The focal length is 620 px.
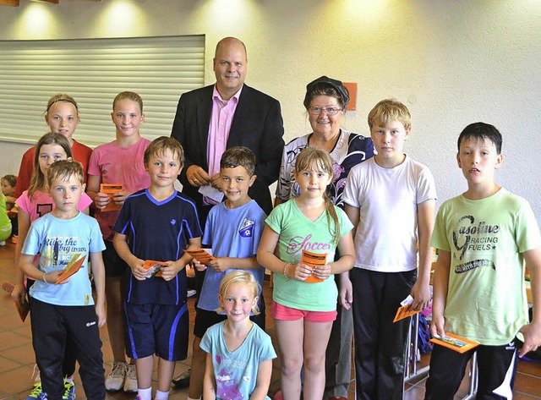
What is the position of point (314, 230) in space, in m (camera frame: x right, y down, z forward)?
(0.21, 0.14, 2.89)

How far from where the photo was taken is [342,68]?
19.9 feet

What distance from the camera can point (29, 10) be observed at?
902 centimetres

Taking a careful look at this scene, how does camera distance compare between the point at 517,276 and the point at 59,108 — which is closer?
the point at 517,276

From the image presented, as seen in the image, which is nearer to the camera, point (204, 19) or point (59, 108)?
point (59, 108)

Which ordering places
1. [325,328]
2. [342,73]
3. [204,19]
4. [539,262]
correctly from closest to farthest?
[539,262]
[325,328]
[342,73]
[204,19]

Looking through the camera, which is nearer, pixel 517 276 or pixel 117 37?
pixel 517 276

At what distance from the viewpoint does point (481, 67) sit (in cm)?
527

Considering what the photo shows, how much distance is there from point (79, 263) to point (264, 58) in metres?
4.26

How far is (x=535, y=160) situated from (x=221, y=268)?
3261mm

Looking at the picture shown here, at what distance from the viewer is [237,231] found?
3094 mm

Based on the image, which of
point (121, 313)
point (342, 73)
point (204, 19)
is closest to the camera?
point (121, 313)

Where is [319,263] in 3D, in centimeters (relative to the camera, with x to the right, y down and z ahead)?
(21, 27, 265)

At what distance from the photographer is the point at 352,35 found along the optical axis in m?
5.98

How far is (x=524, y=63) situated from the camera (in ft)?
16.6

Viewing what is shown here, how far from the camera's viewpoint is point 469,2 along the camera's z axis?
5270 millimetres

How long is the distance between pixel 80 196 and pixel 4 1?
22.7ft

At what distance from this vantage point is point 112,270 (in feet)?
11.5

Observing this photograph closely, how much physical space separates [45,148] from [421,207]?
200cm

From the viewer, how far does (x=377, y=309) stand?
117 inches

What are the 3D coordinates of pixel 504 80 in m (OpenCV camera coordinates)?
(1.94, -0.99, 5.17)

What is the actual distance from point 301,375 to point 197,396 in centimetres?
58

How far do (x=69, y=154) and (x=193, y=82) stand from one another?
4.22 m
